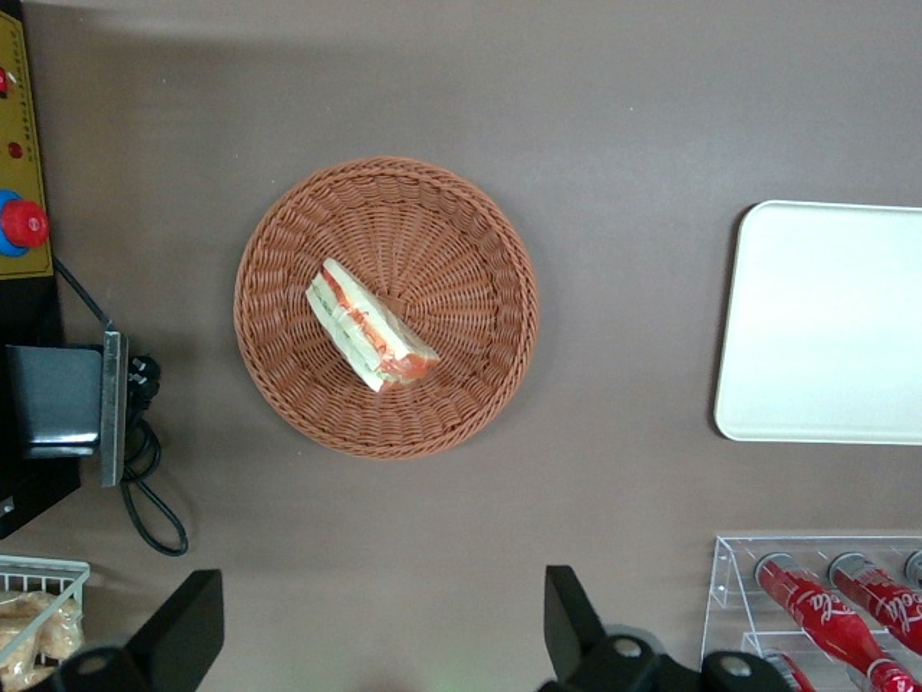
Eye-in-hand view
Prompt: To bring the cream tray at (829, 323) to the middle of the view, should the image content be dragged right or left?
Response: left

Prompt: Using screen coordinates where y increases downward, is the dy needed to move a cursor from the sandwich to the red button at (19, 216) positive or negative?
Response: negative

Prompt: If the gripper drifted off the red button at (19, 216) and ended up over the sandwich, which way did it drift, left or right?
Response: right

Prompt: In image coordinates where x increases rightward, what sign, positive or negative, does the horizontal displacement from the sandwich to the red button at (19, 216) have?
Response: negative

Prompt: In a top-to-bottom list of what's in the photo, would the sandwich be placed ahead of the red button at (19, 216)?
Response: no

